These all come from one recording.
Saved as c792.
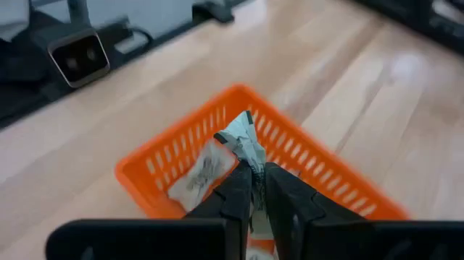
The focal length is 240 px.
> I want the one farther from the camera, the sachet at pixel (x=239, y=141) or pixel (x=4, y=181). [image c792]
pixel (x=4, y=181)
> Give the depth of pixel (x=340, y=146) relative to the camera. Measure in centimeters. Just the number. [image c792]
24.1
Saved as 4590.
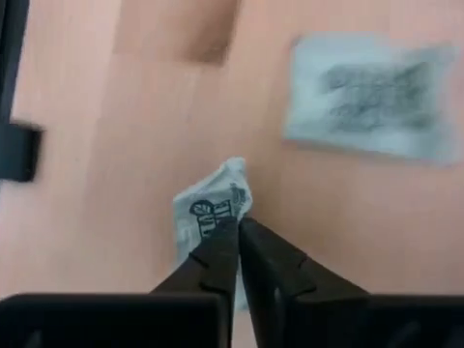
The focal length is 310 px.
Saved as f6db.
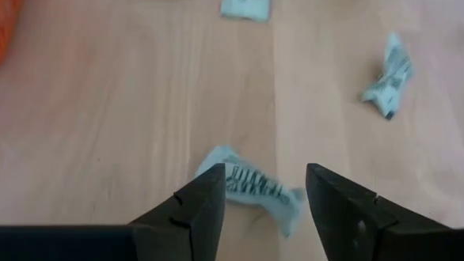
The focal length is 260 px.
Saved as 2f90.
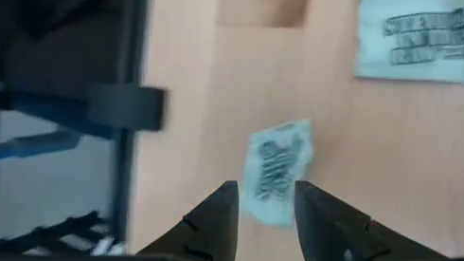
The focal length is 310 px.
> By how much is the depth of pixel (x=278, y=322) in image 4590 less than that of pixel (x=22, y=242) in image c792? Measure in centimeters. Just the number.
8.9
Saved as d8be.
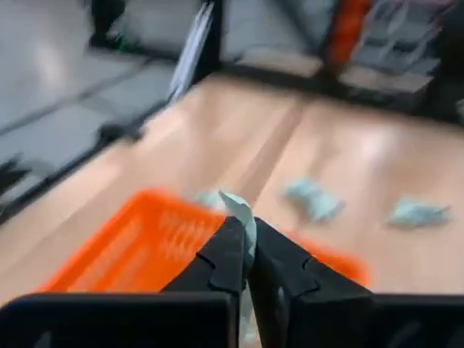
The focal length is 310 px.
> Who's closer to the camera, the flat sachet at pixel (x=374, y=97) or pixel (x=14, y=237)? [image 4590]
flat sachet at pixel (x=374, y=97)
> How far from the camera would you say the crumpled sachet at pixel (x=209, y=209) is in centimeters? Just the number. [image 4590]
11.4
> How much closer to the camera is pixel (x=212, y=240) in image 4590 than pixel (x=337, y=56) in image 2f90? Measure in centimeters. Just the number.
5.0
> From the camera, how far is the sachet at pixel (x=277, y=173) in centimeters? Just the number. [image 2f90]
14.7
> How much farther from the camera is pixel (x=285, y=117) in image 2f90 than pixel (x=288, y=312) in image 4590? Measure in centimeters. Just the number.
8.4
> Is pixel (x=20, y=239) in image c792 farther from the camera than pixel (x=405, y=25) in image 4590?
Yes.
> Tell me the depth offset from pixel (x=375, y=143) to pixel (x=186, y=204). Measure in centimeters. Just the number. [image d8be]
-20.0
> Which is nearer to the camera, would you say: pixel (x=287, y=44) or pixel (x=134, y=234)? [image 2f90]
pixel (x=287, y=44)
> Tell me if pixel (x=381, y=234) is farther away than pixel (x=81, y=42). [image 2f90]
No.
